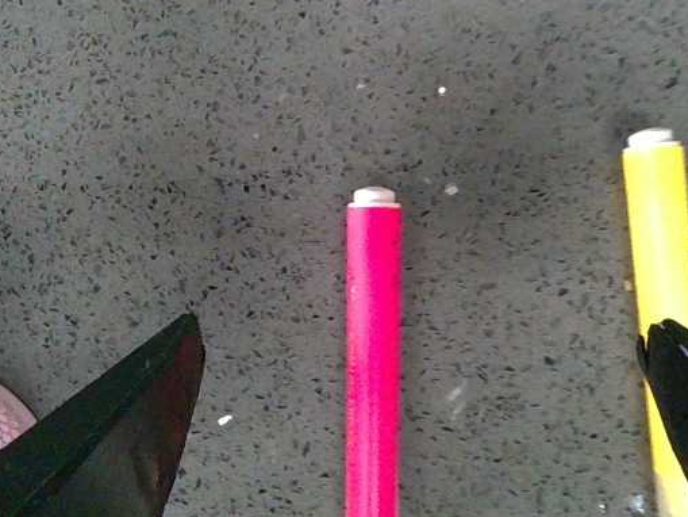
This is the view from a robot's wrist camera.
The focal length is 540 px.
wrist-cam TCP alignment to the yellow marker near column 656, row 172 (mm; use signs: + is right and up) = 71, 6
end effector tip to the pink pen near column 373, row 213 distance (mm) = 59
gripper advance to level with the yellow marker near column 656, row 172 (mm) = 57
